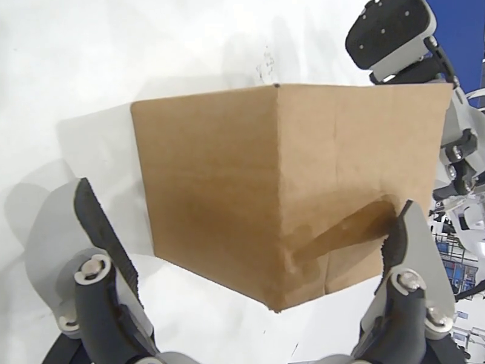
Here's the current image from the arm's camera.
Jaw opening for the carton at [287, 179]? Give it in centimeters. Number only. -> 7.7
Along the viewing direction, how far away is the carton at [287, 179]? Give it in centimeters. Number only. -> 9.2
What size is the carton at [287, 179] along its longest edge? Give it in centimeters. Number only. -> 13.7
